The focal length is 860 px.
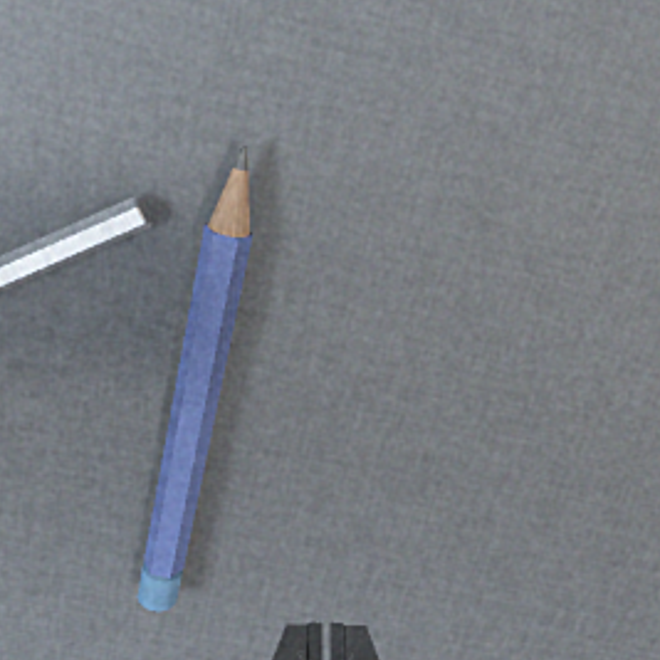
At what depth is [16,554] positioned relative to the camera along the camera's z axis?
218mm

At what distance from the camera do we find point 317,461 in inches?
8.04

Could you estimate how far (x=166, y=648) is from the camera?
0.754 ft

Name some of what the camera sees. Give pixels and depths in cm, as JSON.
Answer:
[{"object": "pencil", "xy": [198, 389], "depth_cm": 18.7}]

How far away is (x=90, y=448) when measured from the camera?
0.672 ft

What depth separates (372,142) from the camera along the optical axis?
0.174m

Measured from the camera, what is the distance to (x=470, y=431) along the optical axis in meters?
0.200

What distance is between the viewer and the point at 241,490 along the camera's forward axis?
0.684ft

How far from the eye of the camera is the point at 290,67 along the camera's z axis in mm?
169
